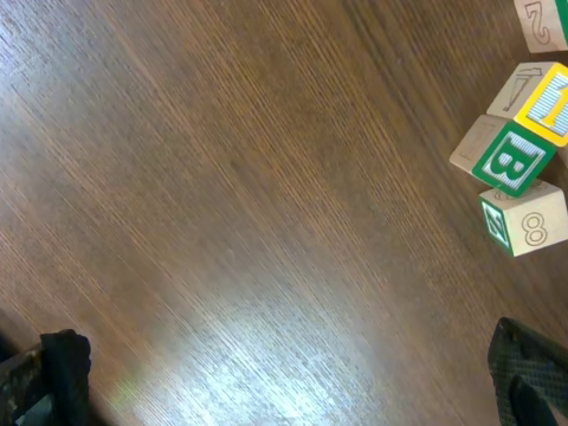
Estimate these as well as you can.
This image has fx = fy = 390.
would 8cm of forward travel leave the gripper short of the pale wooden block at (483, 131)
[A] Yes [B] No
[A] Yes
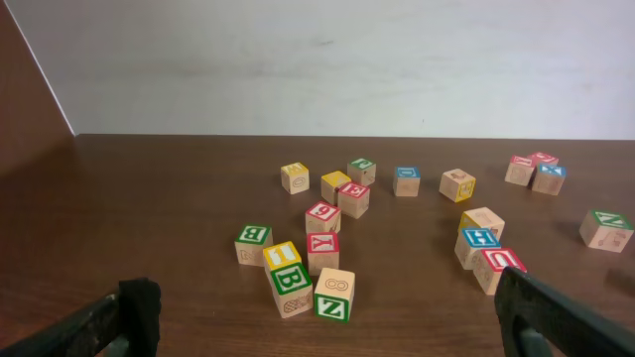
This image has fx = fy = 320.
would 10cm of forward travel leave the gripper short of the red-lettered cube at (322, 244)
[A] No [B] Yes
[B] Yes
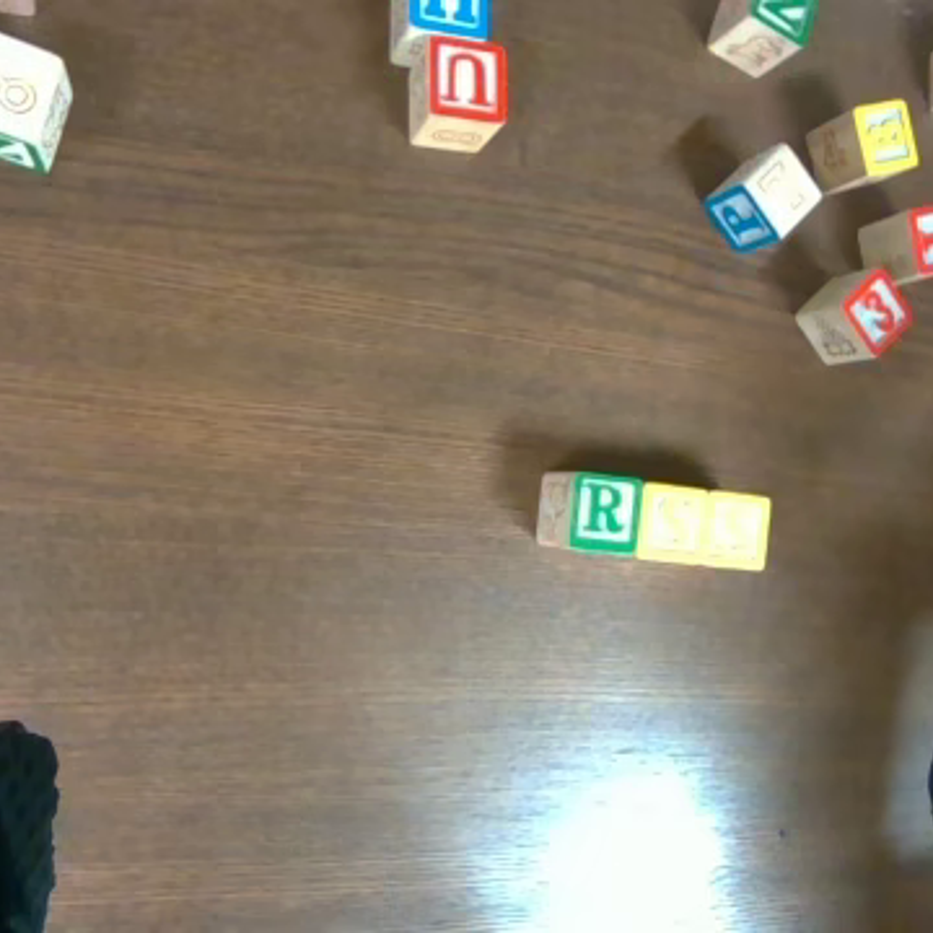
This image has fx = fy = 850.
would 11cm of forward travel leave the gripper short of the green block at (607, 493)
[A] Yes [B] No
[A] Yes
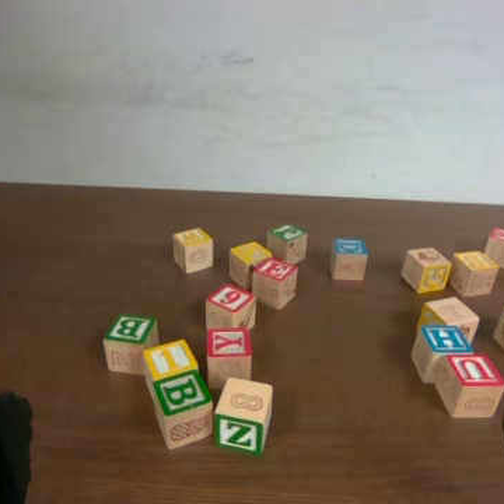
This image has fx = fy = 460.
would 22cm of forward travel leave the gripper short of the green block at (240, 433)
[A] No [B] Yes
[A] No
